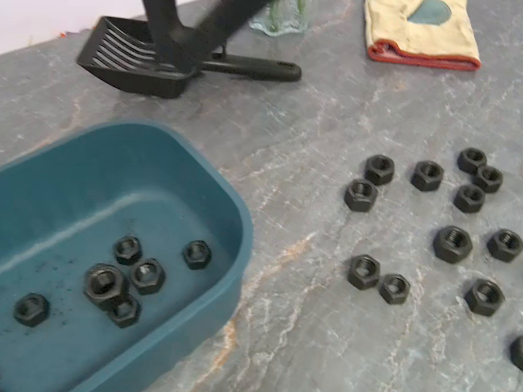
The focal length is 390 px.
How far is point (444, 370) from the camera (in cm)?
24.4
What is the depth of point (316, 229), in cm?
30.9
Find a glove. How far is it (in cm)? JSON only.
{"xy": [417, 20], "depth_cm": 49.4}
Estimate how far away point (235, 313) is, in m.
0.265
